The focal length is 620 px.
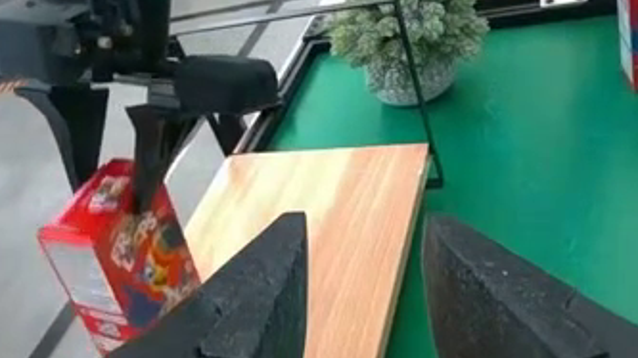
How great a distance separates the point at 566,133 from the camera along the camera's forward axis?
1.769ft

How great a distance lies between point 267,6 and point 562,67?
9.104 feet

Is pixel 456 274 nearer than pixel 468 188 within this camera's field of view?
Yes

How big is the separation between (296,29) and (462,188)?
2.558m

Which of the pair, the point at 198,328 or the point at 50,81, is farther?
the point at 50,81

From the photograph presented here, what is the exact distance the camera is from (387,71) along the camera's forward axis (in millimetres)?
583

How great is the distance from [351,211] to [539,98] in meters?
0.236

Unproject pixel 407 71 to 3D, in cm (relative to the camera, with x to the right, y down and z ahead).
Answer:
(8.3, -10.2, 58.0)

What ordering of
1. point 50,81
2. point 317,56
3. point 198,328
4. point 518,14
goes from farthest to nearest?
point 317,56
point 518,14
point 50,81
point 198,328

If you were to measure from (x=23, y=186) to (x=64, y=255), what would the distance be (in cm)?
244.6

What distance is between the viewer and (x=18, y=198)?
249.8 centimetres

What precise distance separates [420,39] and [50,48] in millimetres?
348

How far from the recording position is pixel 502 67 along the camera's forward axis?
64.4cm

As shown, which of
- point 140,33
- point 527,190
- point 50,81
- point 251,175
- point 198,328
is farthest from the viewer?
point 251,175

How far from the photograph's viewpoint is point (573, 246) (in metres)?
0.449

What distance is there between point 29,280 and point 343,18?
1.830 metres

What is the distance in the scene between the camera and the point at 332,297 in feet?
1.388

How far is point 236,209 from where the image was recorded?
1.733 ft

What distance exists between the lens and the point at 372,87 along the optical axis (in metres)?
0.608

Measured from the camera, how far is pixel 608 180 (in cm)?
48.5

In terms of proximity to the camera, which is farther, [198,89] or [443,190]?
[443,190]

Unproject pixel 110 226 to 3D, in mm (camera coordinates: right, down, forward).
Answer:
(-124, 28, 368)

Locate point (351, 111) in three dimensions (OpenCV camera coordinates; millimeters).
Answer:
(35, -73, 665)
